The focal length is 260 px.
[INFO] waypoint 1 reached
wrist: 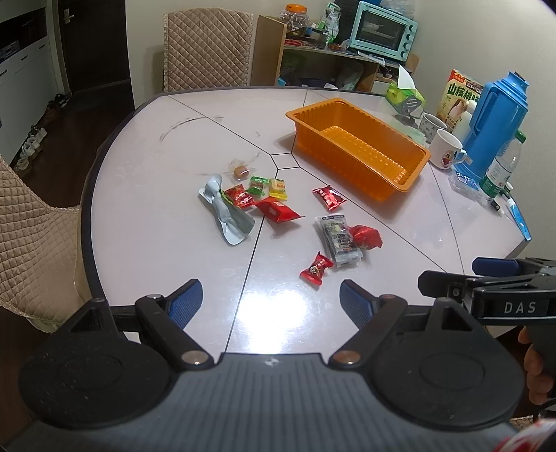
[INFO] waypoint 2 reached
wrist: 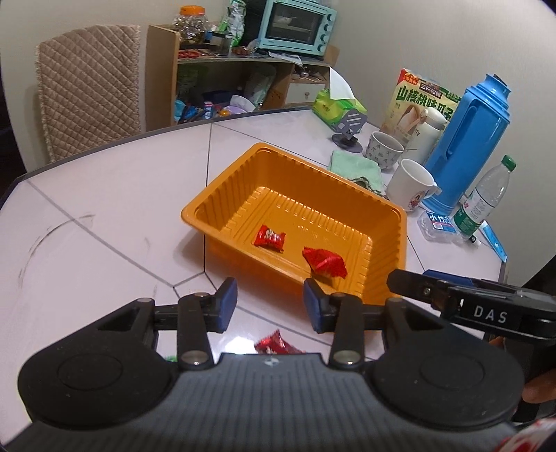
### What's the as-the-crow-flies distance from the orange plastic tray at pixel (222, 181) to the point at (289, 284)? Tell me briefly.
15.6 centimeters or so.

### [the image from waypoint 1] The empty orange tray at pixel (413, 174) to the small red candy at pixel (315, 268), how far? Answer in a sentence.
It's about 26.7 centimeters.

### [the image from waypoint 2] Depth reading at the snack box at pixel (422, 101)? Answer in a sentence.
The camera is 56.6 centimeters from the snack box at pixel (422, 101).

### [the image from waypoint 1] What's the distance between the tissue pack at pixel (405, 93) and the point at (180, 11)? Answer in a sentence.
That's roughly 103.4 centimeters.

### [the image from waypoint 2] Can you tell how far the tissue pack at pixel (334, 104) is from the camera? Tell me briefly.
Estimated at 65.5 centimeters.

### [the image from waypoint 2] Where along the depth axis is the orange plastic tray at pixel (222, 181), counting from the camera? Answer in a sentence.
I'd estimate 33.4 centimeters.

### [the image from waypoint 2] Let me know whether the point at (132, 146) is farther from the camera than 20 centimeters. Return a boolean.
true

